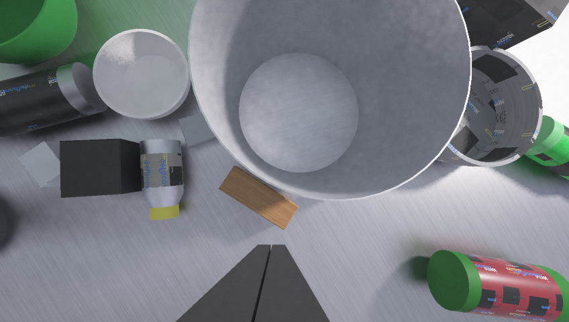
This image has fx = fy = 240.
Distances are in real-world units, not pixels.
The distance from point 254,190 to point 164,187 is 9.6cm.
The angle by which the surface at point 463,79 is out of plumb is 0°.
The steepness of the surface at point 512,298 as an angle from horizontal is 0°.
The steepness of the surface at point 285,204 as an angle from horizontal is 0°.
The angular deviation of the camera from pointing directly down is 6°.
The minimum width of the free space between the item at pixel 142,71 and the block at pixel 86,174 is 2.5cm.
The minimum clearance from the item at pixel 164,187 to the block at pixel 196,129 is 0.5cm.
